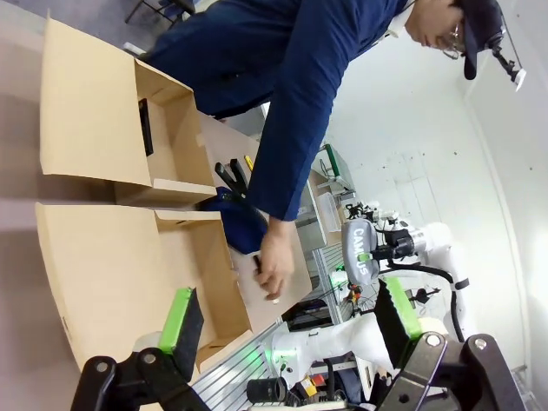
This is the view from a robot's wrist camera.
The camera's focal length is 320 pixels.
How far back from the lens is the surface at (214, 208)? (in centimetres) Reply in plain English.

The z-distance from the camera to the surface at (214, 208) is 66.7cm.

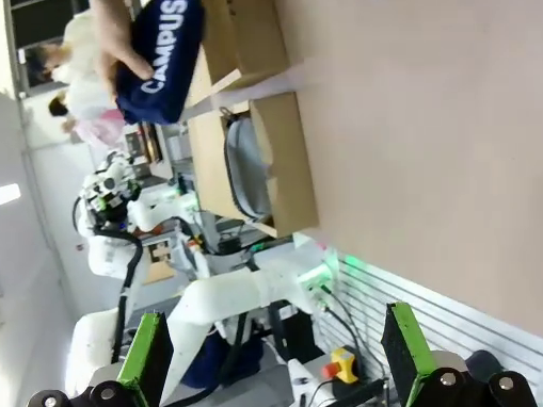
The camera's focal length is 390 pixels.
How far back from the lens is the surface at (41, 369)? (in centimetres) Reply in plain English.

The z-distance from the camera to the surface at (41, 369) is 306.3cm.

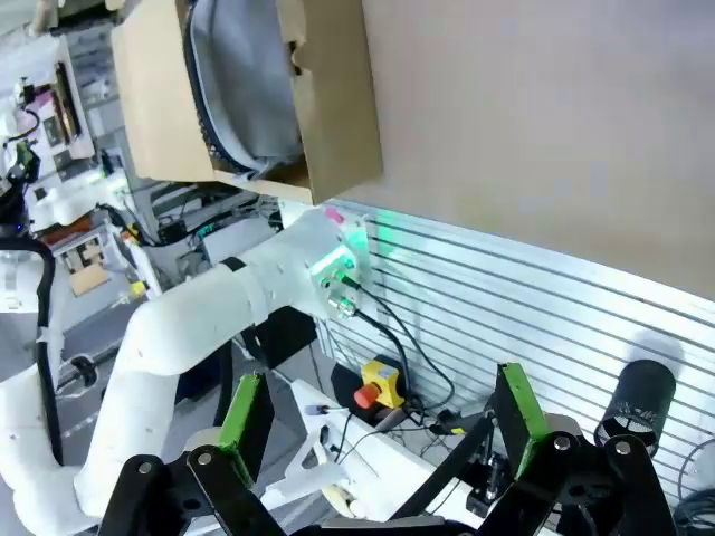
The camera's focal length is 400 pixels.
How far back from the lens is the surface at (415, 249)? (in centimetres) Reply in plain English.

The z-distance from the camera to the surface at (415, 249) is 59.8cm.

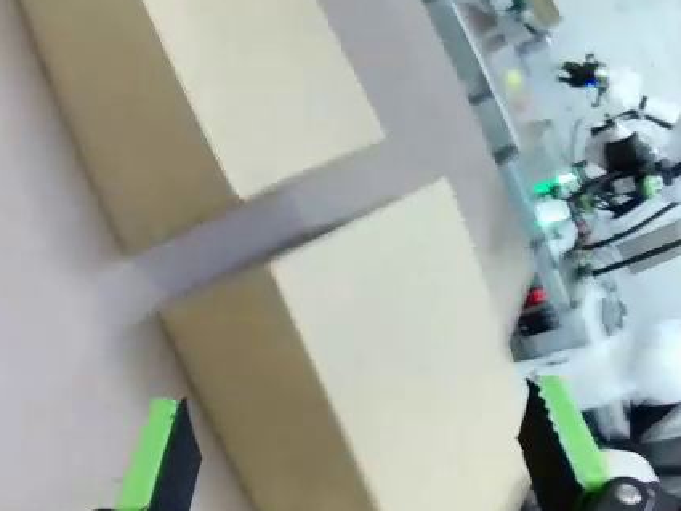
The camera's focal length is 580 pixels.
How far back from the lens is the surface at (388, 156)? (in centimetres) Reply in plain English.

The z-distance from the camera to the surface at (388, 156) is 64.2cm.

